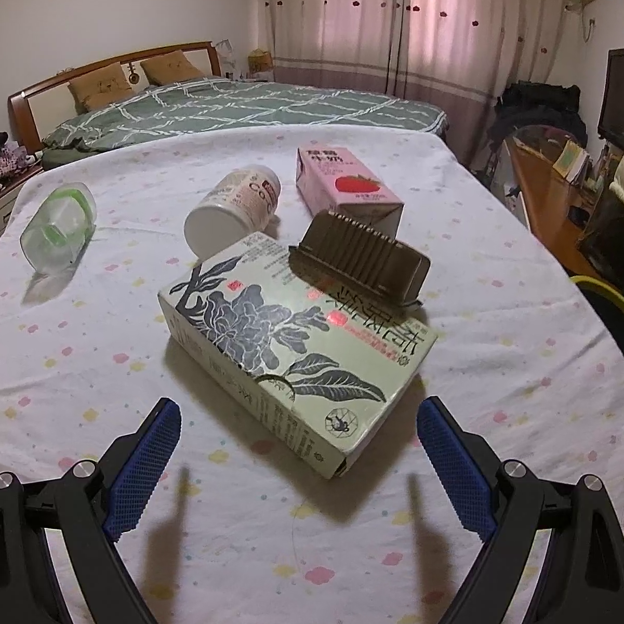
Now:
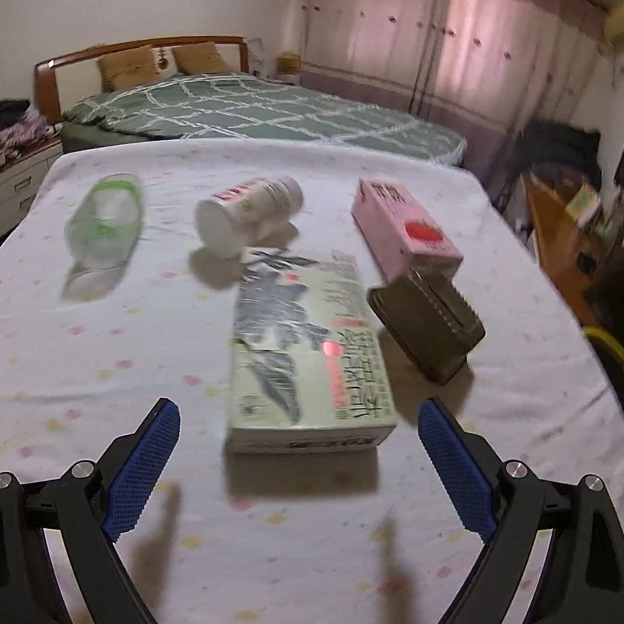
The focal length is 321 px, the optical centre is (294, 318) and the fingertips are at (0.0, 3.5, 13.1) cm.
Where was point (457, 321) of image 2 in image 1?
[383, 255]
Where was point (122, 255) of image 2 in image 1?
[72, 257]
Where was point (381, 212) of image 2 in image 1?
[313, 173]
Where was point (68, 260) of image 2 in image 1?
[30, 270]
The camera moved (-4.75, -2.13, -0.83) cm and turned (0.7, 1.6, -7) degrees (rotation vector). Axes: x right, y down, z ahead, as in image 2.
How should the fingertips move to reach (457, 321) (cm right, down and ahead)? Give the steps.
Same point in image 1: (383, 255)
Lens distortion: too large to triangulate
Depth ~ 15.9 cm
Right of the camera ~ 8.9 cm
Down from the camera ~ 0.2 cm
From the fingertips = (right, down, depth) - fingertips = (8.9, 0.2, 15.9) - (0.0, 3.5, 13.1) = (8.9, -3.3, 2.8) cm
Between the fingers? no
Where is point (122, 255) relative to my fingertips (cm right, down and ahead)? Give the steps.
Same point in image 1: (72, 257)
Lens distortion: too large to triangulate
Depth ~ 21.5 cm
Right of the camera ~ -13.0 cm
Down from the camera ~ -4.7 cm
From the fingertips = (right, down, depth) - fingertips = (-13.0, -4.7, 21.5) - (0.0, 3.5, 13.1) = (-13.0, -8.2, 8.4) cm
Between the fingers? no
